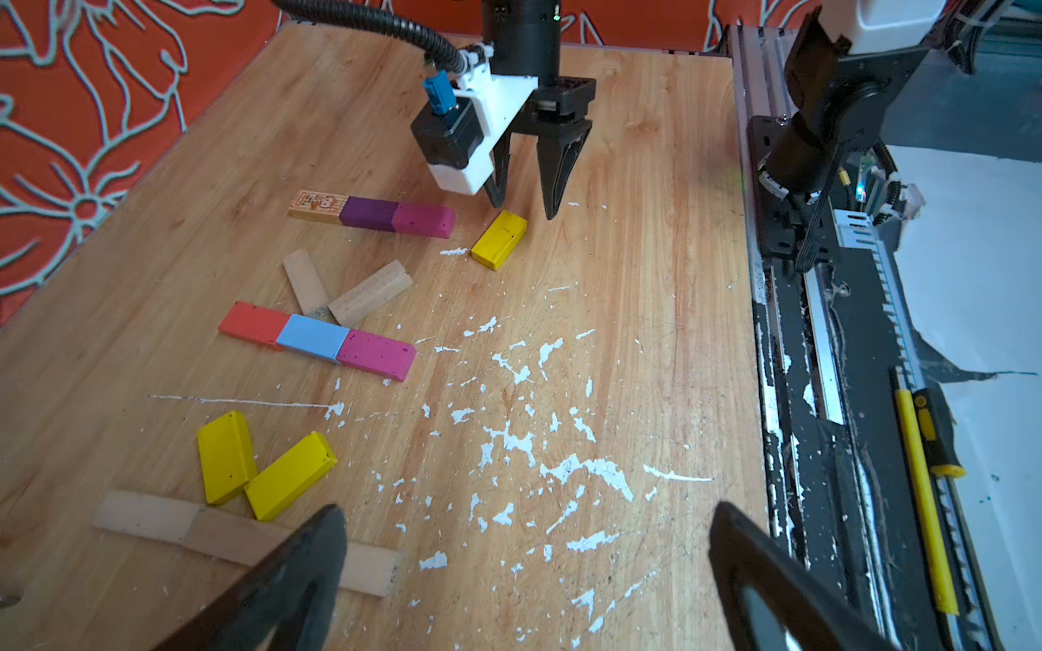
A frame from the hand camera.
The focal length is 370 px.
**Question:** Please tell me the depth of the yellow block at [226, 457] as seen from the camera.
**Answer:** ~28.1 cm

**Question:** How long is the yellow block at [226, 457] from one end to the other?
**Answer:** ~6.2 cm

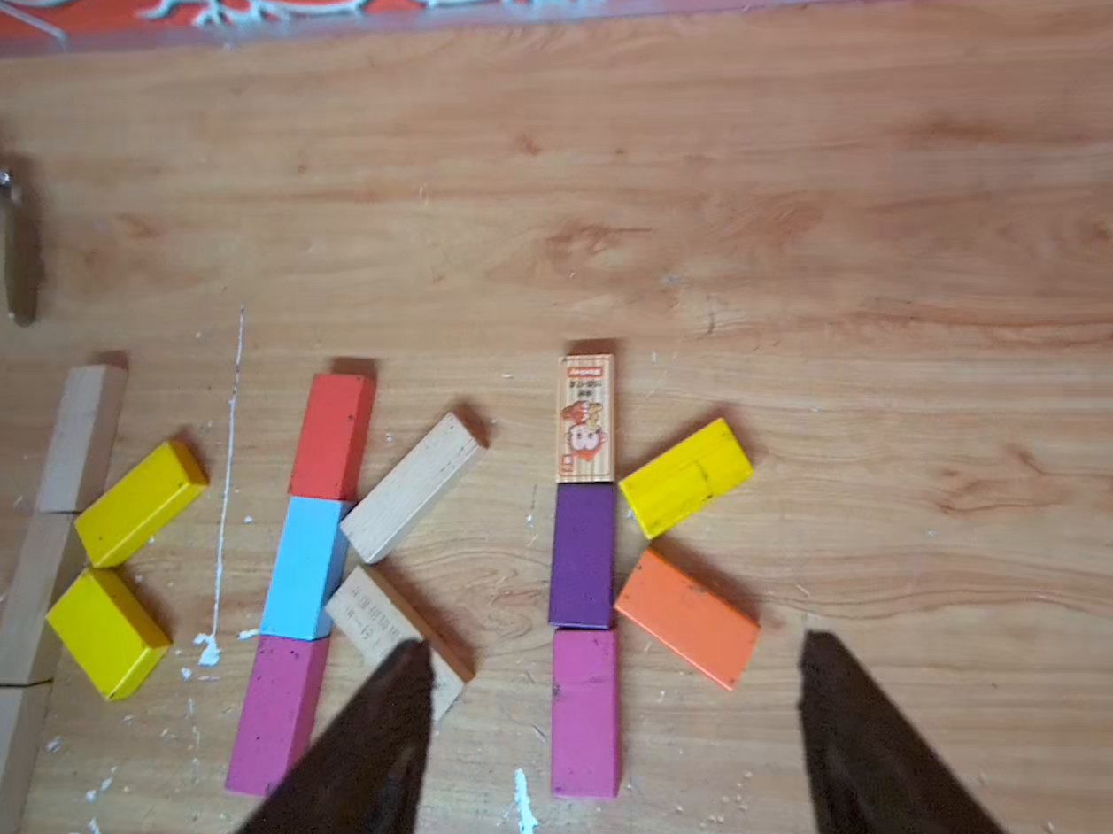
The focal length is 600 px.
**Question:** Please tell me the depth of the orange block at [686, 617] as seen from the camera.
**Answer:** ~27.3 cm

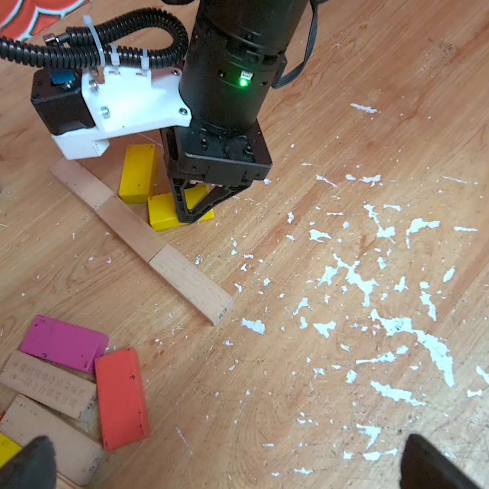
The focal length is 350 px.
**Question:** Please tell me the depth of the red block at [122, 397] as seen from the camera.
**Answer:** ~24.9 cm

